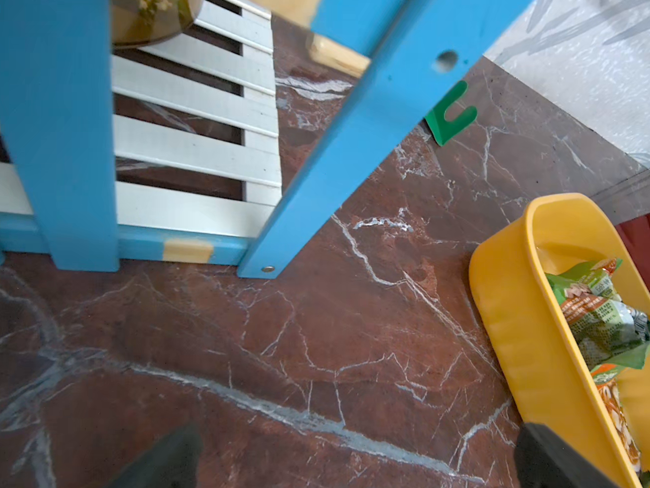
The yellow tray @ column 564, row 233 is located thirty-one centimetres from the end effector's fingertips.
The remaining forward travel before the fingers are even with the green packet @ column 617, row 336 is fourteen centimetres.
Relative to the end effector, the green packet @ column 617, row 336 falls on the right.
